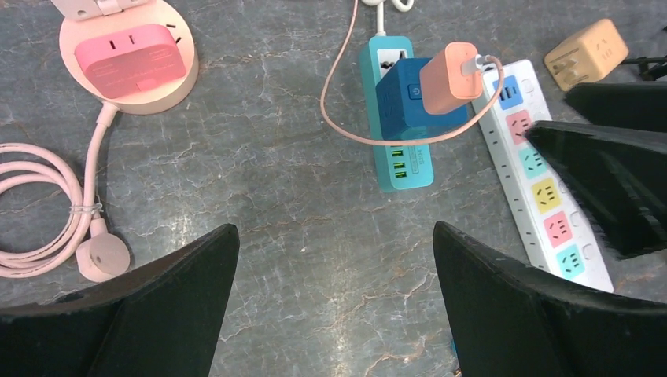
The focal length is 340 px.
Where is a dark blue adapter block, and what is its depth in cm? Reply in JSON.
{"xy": [408, 123], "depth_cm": 28.0}
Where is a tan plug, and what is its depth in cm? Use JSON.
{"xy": [591, 53], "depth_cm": 38.8}
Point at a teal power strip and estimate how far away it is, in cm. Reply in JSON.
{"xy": [403, 165], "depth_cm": 33.9}
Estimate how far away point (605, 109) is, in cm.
20.8
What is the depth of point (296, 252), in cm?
33.4
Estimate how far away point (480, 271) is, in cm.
10.0
